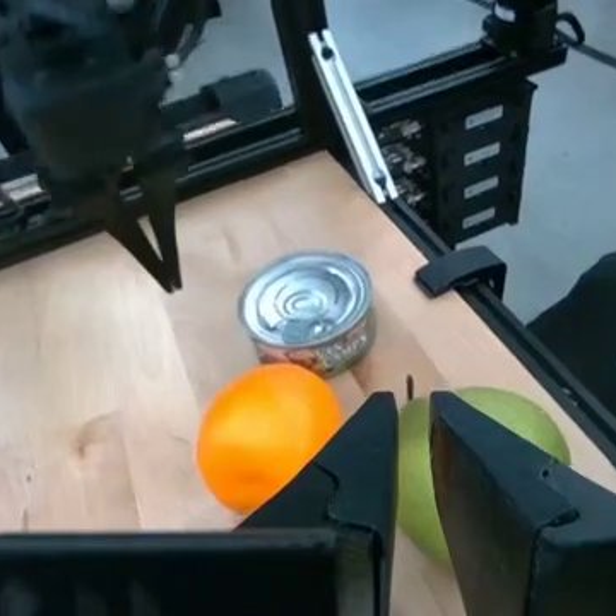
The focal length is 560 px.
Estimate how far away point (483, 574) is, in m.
0.075
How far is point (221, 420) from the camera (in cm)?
25.2
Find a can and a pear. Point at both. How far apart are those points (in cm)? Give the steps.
Can: pixel (305, 302), depth ≈ 33.3 cm
Pear: pixel (510, 409), depth ≈ 23.3 cm
Gap in the image plane ≈ 10.7 cm
Depth gap = 33.3 - 23.3 = 10.0 cm
Straight-line distance = √(gap in the image plane² + depth gap²) = √(10.7² + 10.0²) = 14.6 cm
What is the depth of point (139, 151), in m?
0.225
